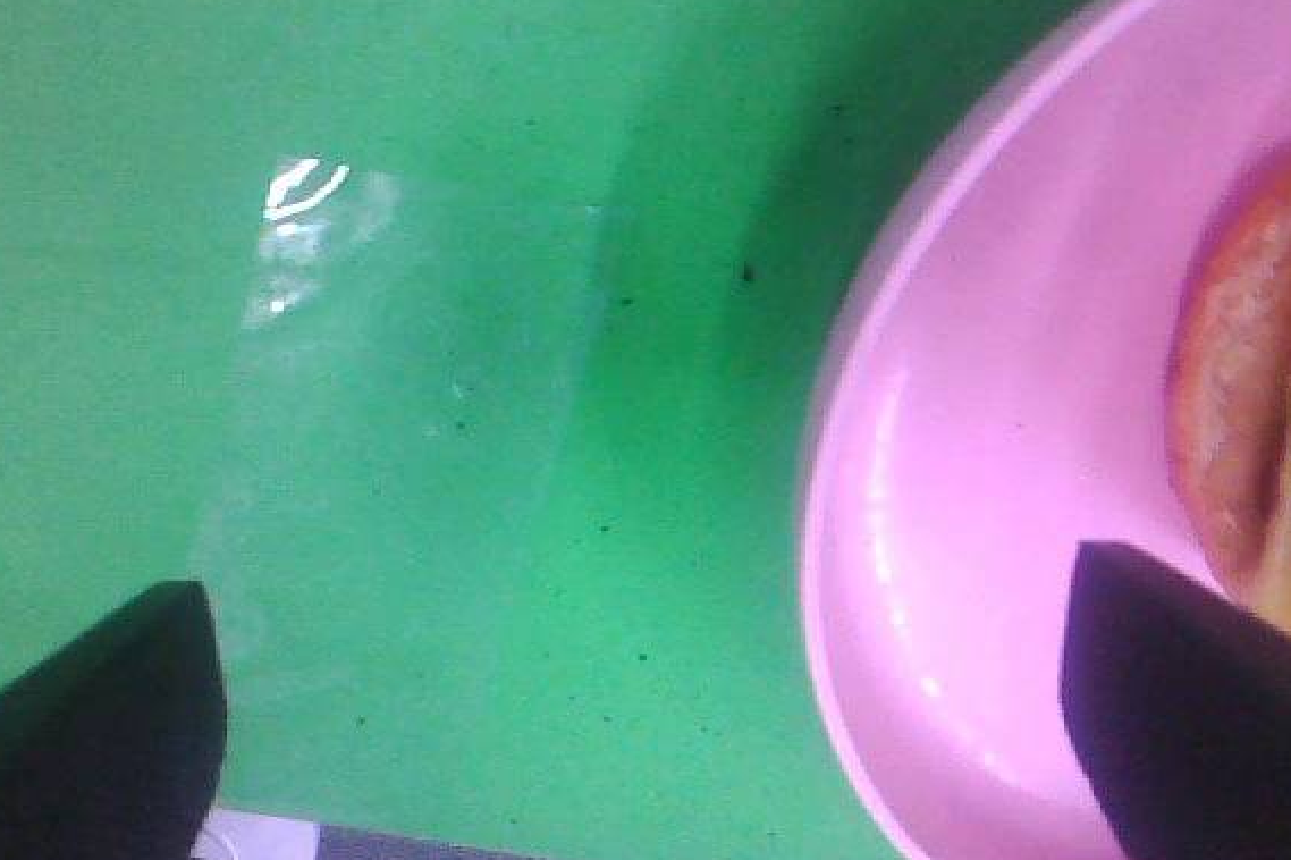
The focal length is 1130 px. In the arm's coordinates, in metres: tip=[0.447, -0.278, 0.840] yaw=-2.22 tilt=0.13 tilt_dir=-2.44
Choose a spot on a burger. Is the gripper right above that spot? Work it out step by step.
Burger: at (1258, 391)
Spot straight below the gripper: (549, 334)
Offset right in the picture: about 0.121 m
Offset up in the picture: about -0.006 m
Picture right, in the arm's axes = (cos(yaw), sin(yaw)) = (cos(-2.22), sin(-2.22)) = (-0.605, -0.797)
Picture up, in the arm's axes = (-sin(yaw), cos(yaw)) = (0.797, -0.605)
Move = offset right * picture right + offset up * picture up = 0.121 * (-0.605, -0.797) + (-0.006) * (0.797, -0.605) = (-0.078, -0.093) m
New position = tip + move = (0.447, -0.278) + (-0.078, -0.093) = (0.369, -0.371) m
Length of the move = sqrt((-0.078)^2 + (-0.093)^2) = 0.121 m
Lined up (within 0.02 m)? 0.121 >= 0.02, so no
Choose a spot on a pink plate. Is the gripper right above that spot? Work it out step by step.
Pink plate: at (963, 525)
Spot straight below the gripper: (549, 334)
Offset right in the picture: about 0.076 m
Offset up in the picture: about -0.036 m
Picture right, in the arm's axes = (cos(yaw), sin(yaw)) = (cos(-2.22), sin(-2.22)) = (-0.605, -0.797)
Picture up, in the arm's axes = (-sin(yaw), cos(yaw)) = (0.797, -0.605)
Move = offset right * picture right + offset up * picture up = 0.076 * (-0.605, -0.797) + (-0.036) * (0.797, -0.605) = (-0.075, -0.039) m
New position = tip + move = (0.447, -0.278) + (-0.075, -0.039) = (0.372, -0.317) m
Length of the move = sqrt((-0.075)^2 + (-0.039)^2) = 0.085 m
Lined up (within 0.02 m)? 0.085 >= 0.02, so no
